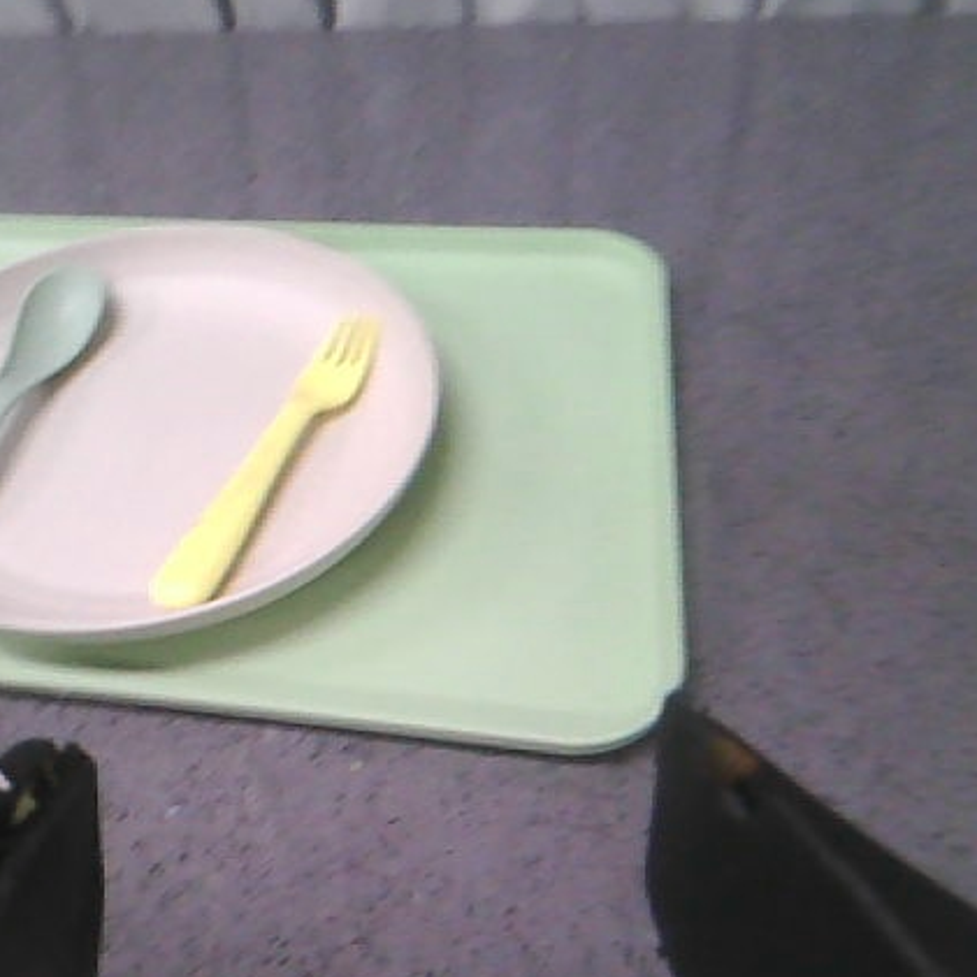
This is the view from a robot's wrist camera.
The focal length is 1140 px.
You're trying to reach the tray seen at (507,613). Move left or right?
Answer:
right
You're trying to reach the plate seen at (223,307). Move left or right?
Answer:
left
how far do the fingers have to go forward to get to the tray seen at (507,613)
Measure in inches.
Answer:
9.4 inches
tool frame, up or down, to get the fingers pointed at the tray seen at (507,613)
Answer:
down
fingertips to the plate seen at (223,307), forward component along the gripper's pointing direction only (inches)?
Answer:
15.6 inches
